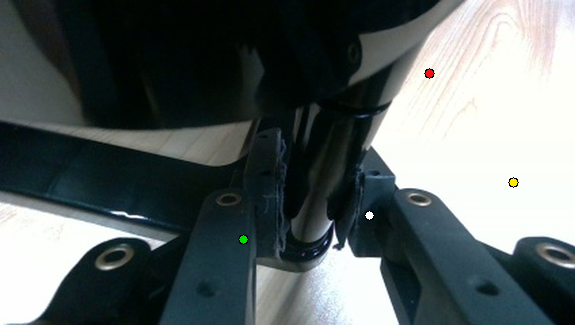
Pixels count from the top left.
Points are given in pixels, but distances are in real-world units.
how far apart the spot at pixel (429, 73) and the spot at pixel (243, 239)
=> 0.163 m.
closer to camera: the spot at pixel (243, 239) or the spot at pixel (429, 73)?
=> The spot at pixel (243, 239).
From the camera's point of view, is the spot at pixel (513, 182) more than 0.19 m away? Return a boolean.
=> False
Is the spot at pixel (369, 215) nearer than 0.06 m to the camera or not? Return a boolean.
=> False
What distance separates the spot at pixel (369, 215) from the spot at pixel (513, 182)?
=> 0.100 m.
